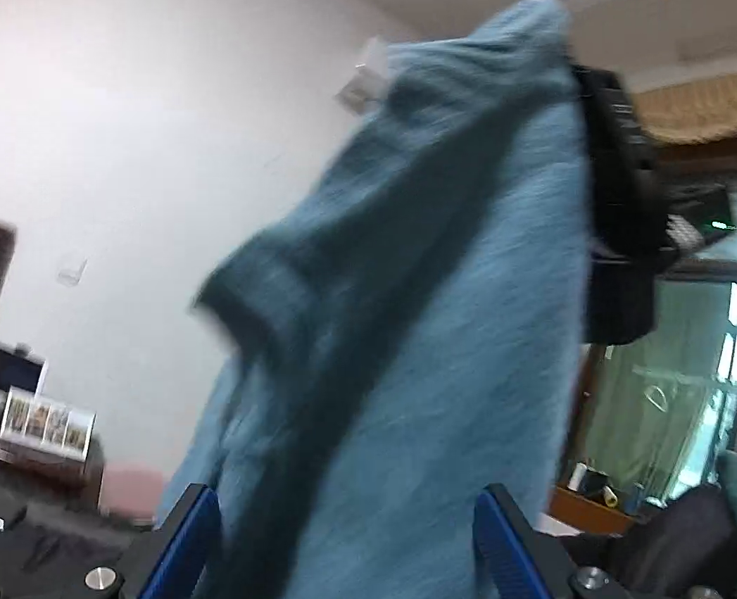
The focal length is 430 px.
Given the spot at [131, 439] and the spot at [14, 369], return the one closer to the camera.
the spot at [14, 369]
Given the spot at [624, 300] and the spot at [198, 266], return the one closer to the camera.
the spot at [624, 300]
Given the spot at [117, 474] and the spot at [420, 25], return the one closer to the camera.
the spot at [117, 474]
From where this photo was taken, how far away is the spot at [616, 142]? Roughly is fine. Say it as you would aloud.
eighteen centimetres
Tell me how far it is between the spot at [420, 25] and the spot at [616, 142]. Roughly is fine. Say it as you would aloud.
two hundred twenty-three centimetres
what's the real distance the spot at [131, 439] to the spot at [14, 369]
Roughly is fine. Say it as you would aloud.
fifty-one centimetres
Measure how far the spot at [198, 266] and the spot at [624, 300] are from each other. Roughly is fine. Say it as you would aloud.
one hundred forty-eight centimetres
